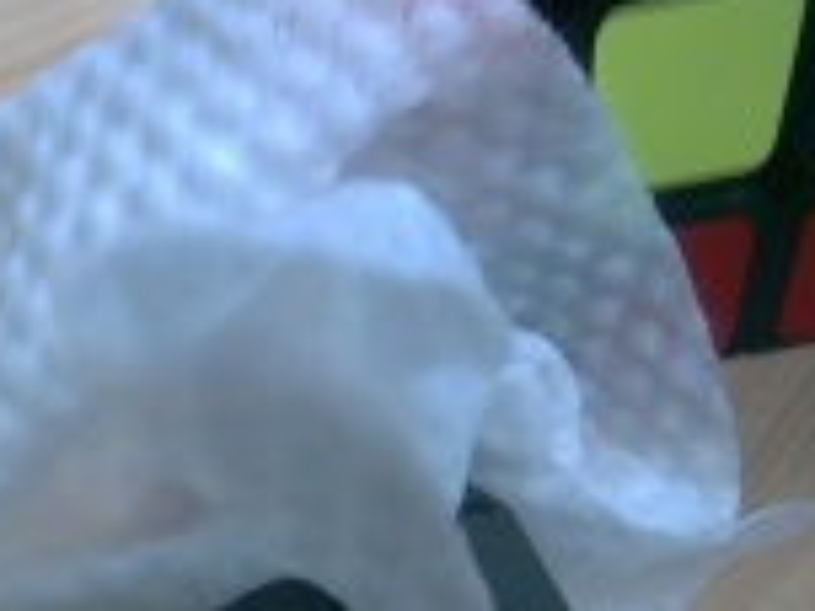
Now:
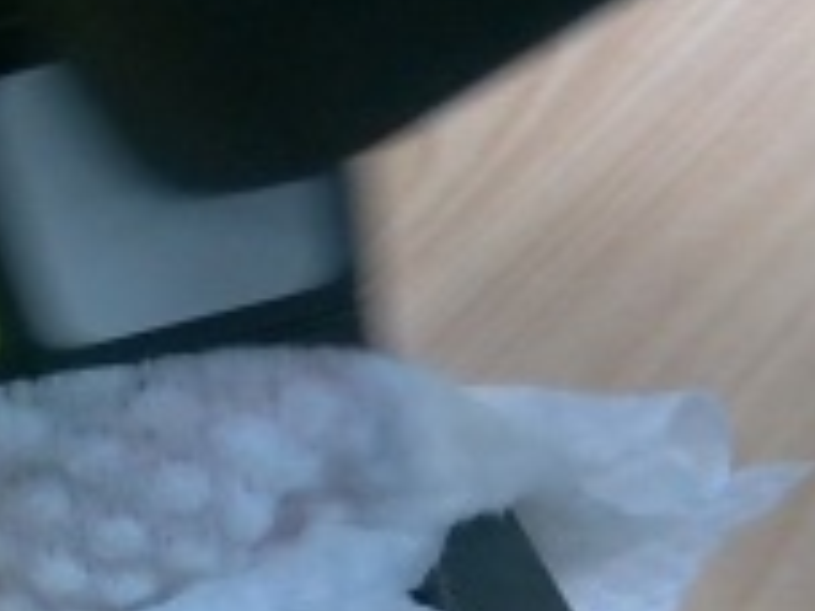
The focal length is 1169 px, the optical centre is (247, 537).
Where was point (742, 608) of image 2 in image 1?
out of view
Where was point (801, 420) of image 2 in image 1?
out of view
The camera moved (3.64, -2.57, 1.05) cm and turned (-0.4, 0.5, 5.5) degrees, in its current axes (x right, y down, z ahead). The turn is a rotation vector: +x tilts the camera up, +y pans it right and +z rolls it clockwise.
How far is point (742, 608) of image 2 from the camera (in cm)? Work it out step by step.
Match in image 1: out of view, so can't triangulate
Estimated depth ≈ 17.0 cm
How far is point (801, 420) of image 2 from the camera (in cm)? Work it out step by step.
Match in image 1: out of view, so can't triangulate
Estimated depth ≈ 19.1 cm
